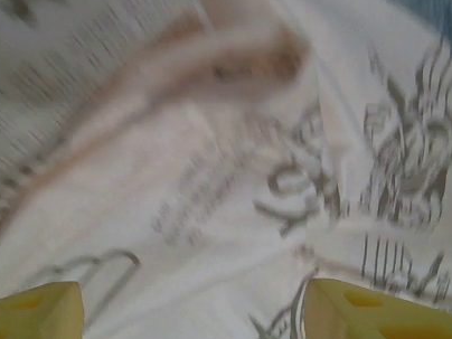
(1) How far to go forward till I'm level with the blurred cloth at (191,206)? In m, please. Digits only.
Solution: 0.061
